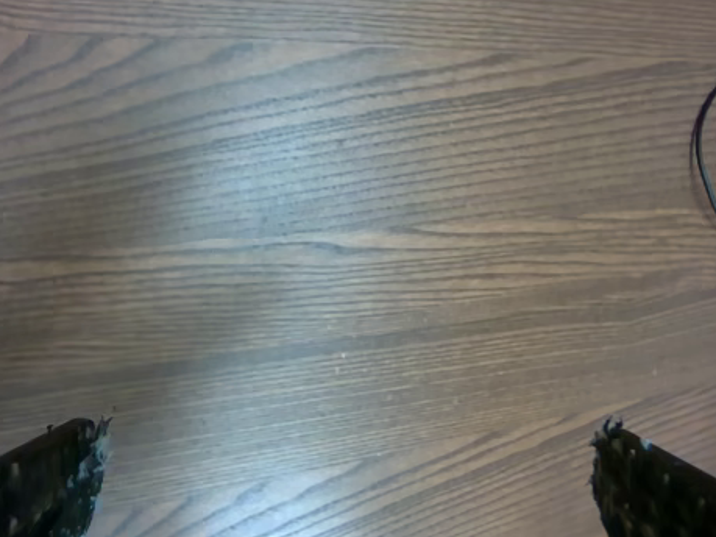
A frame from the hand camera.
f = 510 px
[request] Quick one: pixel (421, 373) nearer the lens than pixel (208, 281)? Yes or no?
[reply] no
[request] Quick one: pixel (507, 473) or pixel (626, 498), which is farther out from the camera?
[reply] pixel (507, 473)
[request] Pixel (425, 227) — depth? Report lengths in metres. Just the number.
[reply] 0.357
